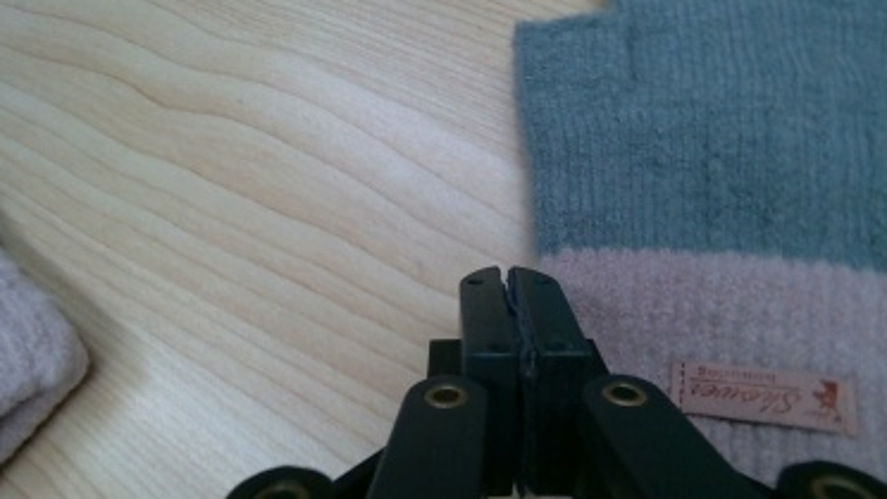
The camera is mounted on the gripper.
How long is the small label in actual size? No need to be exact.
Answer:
30 mm
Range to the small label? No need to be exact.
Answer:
89 mm
